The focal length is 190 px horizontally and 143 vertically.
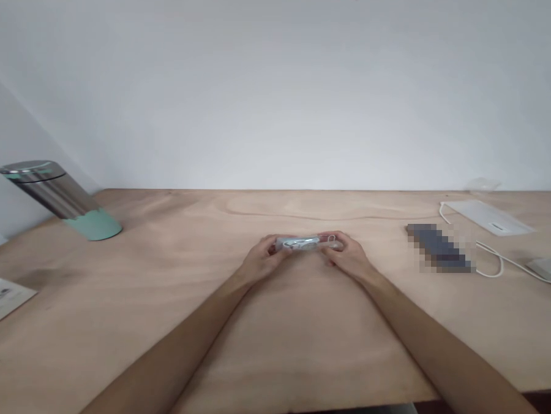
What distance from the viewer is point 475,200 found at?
58.5 centimetres

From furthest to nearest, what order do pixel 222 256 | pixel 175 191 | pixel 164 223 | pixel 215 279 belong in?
pixel 175 191 → pixel 164 223 → pixel 222 256 → pixel 215 279

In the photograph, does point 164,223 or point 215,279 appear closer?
point 215,279

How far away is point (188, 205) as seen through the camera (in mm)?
635

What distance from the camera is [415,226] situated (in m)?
0.47

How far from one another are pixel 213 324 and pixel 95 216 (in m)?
0.41

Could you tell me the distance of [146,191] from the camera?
27.99 inches

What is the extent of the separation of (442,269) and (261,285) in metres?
0.37

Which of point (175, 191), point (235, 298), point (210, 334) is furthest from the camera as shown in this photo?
point (175, 191)

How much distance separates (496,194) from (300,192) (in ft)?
2.50

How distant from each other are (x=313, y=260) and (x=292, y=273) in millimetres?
58

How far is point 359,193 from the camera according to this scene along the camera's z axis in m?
0.65

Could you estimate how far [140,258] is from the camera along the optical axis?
454 millimetres

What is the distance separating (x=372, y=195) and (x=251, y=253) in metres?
0.49

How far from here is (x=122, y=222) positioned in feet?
1.85

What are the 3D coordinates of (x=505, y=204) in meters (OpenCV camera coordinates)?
(0.793, -0.011, 0.551)

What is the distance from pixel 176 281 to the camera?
39.9 centimetres

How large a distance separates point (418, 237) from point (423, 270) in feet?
0.43

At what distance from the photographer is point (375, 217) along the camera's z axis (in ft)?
1.69

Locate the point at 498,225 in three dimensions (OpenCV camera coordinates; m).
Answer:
(0.649, 0.074, 0.470)

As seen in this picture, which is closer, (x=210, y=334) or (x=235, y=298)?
(x=210, y=334)

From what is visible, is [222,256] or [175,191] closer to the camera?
[222,256]

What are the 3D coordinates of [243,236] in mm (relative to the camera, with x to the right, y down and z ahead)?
(-74, 93, 483)
